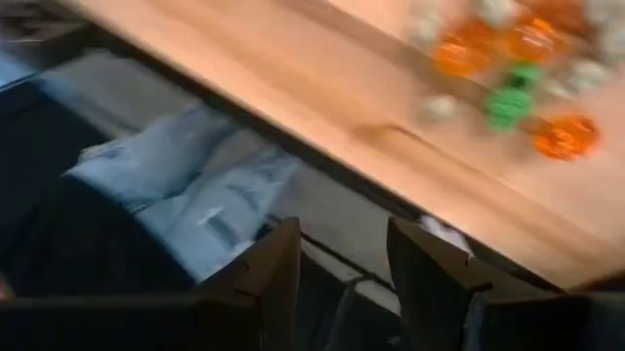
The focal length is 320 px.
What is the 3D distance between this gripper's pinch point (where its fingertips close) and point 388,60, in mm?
101

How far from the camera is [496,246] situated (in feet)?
0.696

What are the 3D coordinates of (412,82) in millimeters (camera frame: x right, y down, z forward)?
(50, -49, 168)

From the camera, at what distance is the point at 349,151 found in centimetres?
21.8

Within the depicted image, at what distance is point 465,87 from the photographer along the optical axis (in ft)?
0.514

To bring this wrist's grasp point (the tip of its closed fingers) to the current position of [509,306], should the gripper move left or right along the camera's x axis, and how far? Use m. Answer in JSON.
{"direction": "right", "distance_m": 0.019}

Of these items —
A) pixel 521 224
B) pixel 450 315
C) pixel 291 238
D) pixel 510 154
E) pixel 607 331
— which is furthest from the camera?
pixel 521 224

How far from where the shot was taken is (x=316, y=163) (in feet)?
0.783

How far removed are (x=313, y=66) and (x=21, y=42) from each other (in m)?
0.208

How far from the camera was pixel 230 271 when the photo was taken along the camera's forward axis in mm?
68

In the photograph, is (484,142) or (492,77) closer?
(492,77)

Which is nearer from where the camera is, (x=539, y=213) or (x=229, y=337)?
(x=229, y=337)

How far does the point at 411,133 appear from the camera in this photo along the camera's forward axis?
187 mm

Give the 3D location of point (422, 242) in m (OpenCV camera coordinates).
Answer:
(0.027, 0.018, 0.083)

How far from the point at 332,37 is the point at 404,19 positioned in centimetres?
4.0

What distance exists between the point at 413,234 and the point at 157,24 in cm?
23.0

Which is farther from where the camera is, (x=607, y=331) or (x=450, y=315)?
(x=450, y=315)

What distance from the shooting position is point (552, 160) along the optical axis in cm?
15.9

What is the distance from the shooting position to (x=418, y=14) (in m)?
0.146

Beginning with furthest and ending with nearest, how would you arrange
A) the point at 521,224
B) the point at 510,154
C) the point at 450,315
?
the point at 521,224 → the point at 510,154 → the point at 450,315

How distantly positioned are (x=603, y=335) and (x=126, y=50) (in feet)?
1.027

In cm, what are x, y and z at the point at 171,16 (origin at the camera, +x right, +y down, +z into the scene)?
(-9.9, -10.8, 21.2)

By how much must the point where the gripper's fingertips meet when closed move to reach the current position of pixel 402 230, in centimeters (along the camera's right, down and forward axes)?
(1.4, -0.2, -1.7)

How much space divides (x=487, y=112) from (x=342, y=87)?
0.080 meters

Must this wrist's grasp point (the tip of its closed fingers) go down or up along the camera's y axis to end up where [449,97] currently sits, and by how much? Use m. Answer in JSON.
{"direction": "up", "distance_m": 0.059}

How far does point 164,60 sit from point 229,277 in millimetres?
232

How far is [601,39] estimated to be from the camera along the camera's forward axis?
122mm
